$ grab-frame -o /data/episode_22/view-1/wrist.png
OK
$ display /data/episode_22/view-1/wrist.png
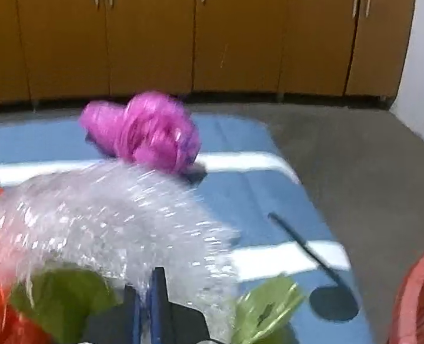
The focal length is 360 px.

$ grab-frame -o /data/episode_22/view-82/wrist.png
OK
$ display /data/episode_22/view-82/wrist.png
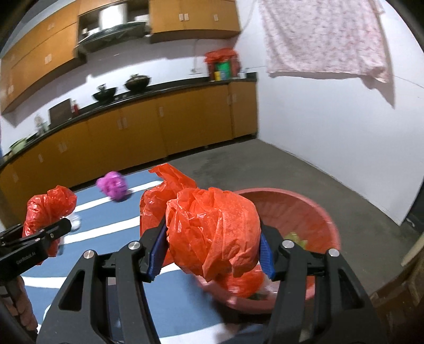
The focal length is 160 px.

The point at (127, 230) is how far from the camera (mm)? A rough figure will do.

~298 millimeters

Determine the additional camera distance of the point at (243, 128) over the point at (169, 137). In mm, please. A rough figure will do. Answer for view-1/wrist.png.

~128 millimeters

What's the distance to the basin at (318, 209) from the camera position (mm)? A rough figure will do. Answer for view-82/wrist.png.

~286 millimeters

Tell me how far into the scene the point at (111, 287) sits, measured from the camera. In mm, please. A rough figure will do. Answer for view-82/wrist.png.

~182 millimeters

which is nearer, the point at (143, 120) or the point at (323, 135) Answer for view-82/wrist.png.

the point at (323, 135)

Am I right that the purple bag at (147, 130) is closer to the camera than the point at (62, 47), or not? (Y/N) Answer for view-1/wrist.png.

Y

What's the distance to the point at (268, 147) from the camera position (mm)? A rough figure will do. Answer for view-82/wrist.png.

~1820 millimeters

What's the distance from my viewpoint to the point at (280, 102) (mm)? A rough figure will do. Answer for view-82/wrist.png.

~1486 millimeters

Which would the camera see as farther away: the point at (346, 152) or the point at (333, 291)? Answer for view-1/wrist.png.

the point at (346, 152)

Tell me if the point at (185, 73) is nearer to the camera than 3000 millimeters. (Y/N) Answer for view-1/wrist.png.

Y

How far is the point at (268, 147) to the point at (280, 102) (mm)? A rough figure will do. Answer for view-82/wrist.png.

~542 millimeters

